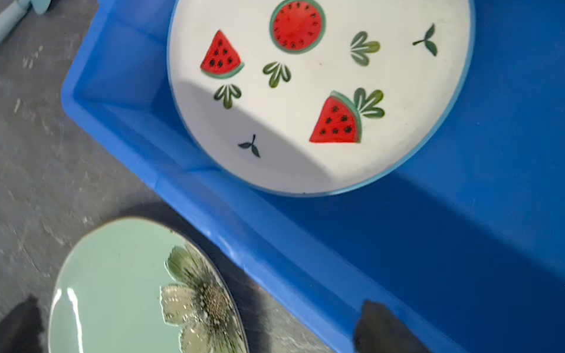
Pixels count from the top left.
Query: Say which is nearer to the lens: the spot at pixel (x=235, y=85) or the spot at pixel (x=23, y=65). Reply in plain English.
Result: The spot at pixel (x=235, y=85) is nearer the lens.
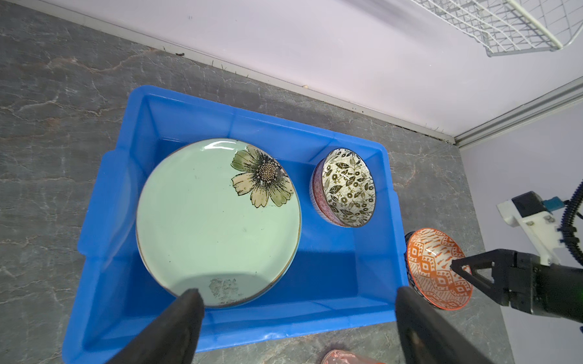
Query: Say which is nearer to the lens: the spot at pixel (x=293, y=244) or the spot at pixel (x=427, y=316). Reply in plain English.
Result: The spot at pixel (x=427, y=316) is nearer the lens.
